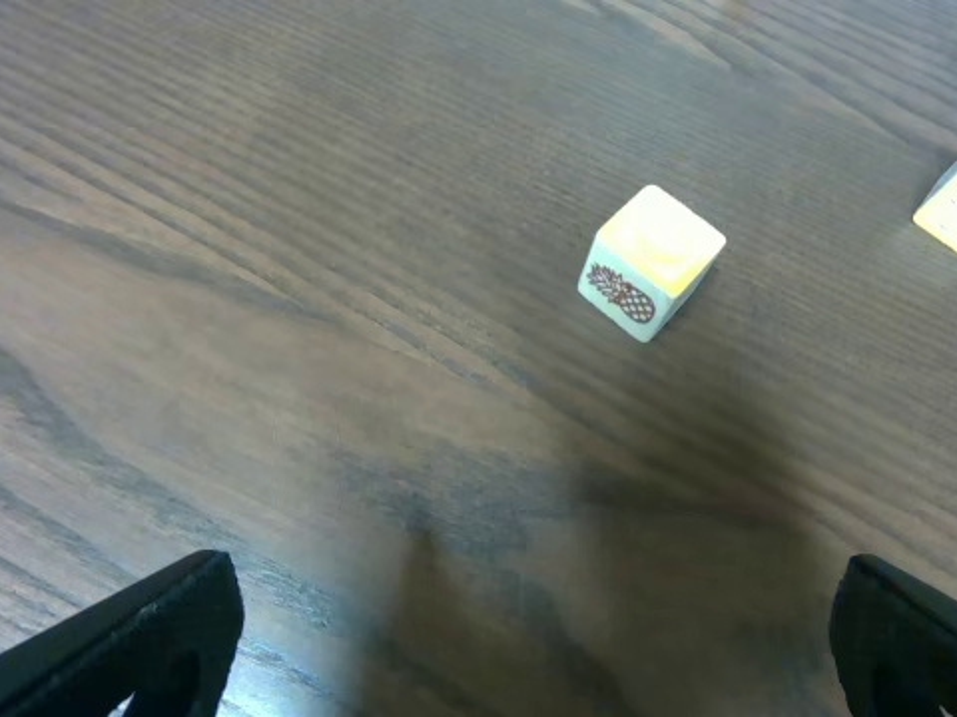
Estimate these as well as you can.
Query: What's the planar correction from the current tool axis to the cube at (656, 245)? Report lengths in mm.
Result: right 36, up 20
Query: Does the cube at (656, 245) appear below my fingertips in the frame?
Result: no
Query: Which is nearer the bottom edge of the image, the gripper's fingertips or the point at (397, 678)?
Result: the point at (397, 678)
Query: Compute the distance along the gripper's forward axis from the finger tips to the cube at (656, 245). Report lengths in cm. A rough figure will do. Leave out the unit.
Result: 11
